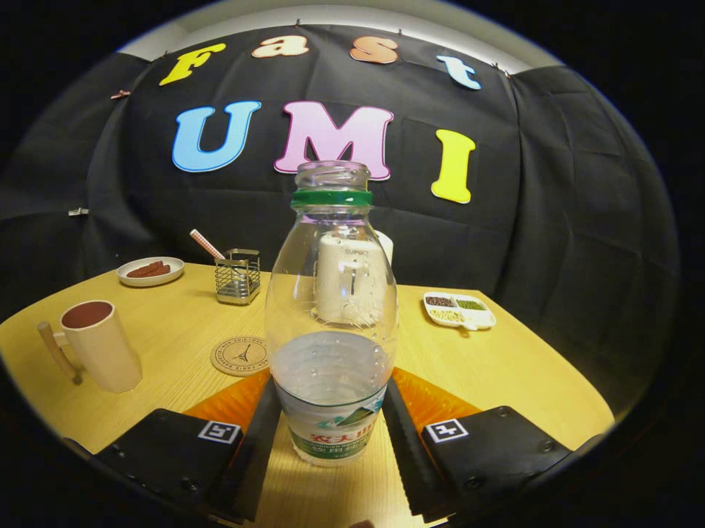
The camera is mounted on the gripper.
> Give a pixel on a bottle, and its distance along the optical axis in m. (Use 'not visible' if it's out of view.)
[332, 315], 0.091 m
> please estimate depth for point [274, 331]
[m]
0.097 m.
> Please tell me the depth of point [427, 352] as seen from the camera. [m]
0.348 m.
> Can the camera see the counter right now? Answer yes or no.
Yes.
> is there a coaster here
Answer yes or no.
Yes.
